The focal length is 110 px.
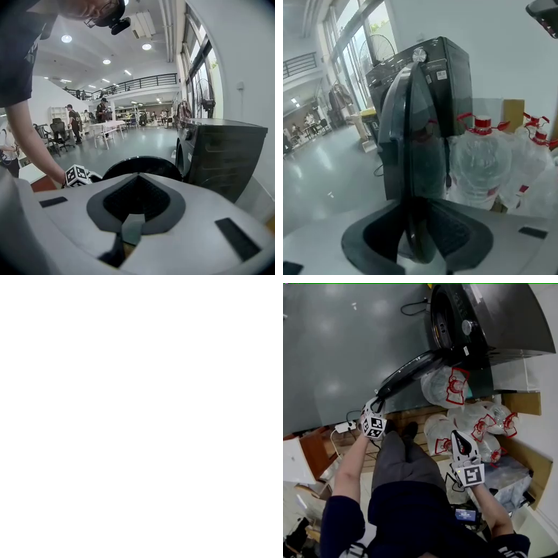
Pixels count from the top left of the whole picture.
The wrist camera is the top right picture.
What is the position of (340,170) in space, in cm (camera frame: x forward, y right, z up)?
(115.6, -104.6, -42.2)

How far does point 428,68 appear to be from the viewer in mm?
416

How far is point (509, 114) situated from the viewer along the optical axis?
2.766 ft

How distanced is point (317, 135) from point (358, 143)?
3.49 metres

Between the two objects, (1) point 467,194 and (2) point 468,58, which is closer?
(1) point 467,194

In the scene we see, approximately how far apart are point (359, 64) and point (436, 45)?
112.47 inches

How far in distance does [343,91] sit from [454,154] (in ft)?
12.72

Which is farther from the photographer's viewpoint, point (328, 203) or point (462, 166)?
point (328, 203)

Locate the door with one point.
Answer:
(414, 126)

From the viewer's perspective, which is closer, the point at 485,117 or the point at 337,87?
the point at 485,117

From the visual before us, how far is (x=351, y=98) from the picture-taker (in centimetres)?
312.6

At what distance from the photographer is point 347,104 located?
3.06 m

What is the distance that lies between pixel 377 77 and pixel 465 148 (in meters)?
0.63

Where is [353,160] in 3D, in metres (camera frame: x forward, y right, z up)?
(1.316, -0.935, -0.312)

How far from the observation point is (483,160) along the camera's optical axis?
359mm

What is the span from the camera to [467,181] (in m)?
0.41

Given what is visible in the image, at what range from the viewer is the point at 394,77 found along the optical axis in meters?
0.52

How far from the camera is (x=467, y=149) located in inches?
15.69
